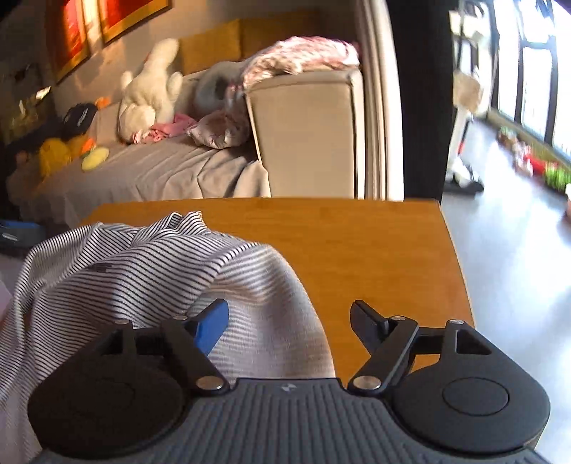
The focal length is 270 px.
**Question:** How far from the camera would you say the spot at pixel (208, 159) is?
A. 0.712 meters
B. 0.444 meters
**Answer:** A.

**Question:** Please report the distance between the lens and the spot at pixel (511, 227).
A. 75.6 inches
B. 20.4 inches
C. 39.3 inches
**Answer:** C.

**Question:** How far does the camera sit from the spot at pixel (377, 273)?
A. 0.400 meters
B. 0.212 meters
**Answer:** B.

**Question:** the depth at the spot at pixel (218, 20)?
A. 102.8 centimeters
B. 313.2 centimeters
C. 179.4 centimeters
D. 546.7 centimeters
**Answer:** A.

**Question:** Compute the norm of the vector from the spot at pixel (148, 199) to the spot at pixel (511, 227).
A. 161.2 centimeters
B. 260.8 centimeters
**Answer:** A.

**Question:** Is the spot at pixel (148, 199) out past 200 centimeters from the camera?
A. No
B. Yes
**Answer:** A.

